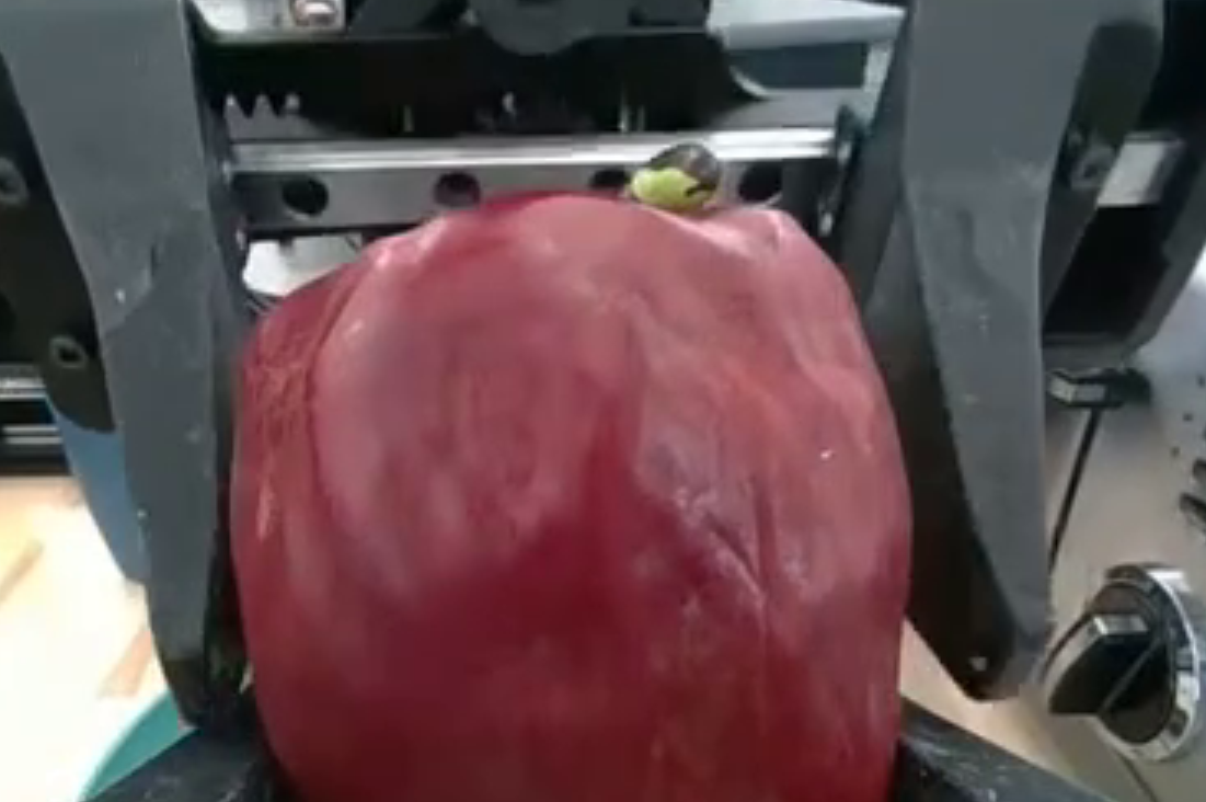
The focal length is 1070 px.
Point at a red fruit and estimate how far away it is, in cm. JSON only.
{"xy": [573, 527], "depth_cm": 7.5}
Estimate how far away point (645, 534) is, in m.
0.075
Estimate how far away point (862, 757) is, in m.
0.084
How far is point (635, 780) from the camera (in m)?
0.078
